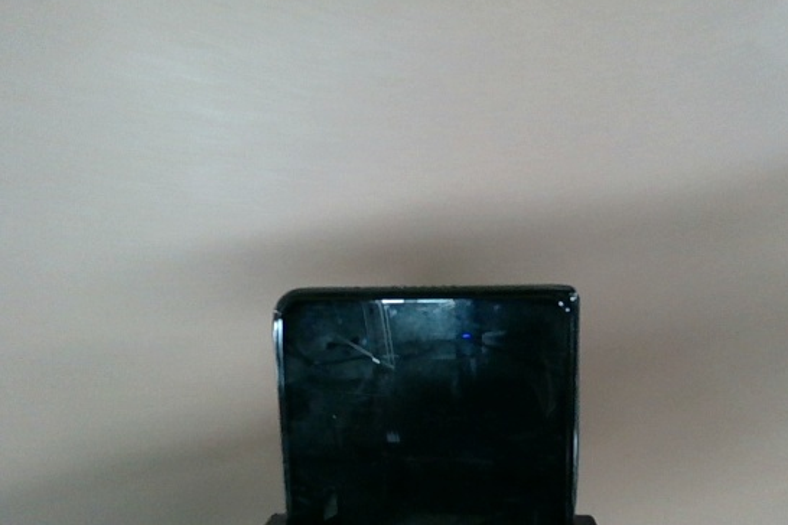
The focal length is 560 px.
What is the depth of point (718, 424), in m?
0.32
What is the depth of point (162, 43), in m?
0.22
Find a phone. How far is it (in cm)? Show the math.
Position in the image: (427, 398)
Edge pixels: (286, 475), (575, 475)
Span in pixels = 575 − 286 = 289 px
True span ≈ 6.6 cm
Depth = focal length × true span / span in pixels = 560 × 6.6 / 289 = 12.8 cm
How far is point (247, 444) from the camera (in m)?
0.27
